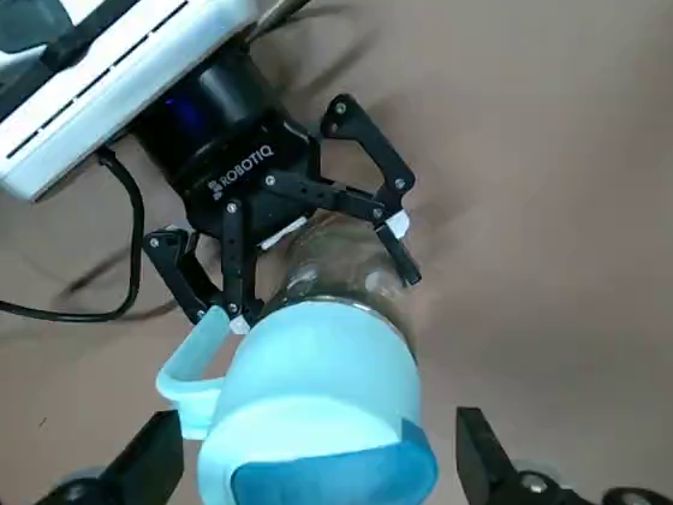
How far is the light-blue lid seen at (310,440) from where the picture was taken?
11.9 centimetres

For this photo, is the spot at pixel (350,482) or the spot at pixel (264,69) closer to the camera?
The spot at pixel (350,482)

Guess how far the spot at pixel (376,236) is from the lens.
27.3 centimetres

